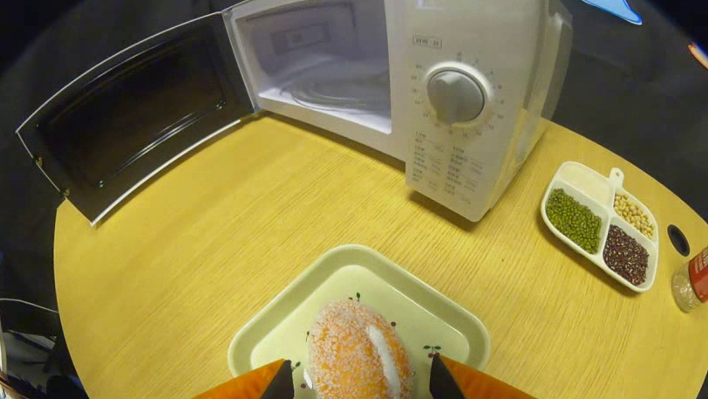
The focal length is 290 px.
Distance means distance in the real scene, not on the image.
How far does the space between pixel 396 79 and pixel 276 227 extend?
0.18 metres

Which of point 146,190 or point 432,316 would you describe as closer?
point 432,316

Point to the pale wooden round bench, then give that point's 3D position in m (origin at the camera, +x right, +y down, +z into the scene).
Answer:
(194, 234), at (-0.169, 0.034, 0.259)

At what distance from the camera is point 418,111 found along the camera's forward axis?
17.2 centimetres

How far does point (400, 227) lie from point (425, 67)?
0.15 m

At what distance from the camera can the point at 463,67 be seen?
12.4 cm

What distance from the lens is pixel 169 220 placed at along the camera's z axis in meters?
0.28

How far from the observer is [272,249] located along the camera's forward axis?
0.23m

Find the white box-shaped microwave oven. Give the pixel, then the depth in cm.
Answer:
(411,77), 15.5 cm

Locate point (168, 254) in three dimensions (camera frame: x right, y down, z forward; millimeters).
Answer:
(-197, 56, 244)

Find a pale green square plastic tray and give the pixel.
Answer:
(451,321)

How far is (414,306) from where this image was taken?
0.596 ft

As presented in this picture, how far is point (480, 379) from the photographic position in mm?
96

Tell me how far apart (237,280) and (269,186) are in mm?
124

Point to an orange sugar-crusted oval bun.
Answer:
(359,378)

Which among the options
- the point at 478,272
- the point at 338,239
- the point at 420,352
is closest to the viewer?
the point at 420,352

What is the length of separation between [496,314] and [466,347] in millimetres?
35

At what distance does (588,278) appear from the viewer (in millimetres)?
164

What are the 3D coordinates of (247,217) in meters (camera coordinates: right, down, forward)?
(-0.107, 0.018, 0.265)

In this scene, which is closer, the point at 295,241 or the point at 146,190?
the point at 295,241

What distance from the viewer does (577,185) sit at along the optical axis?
226 millimetres
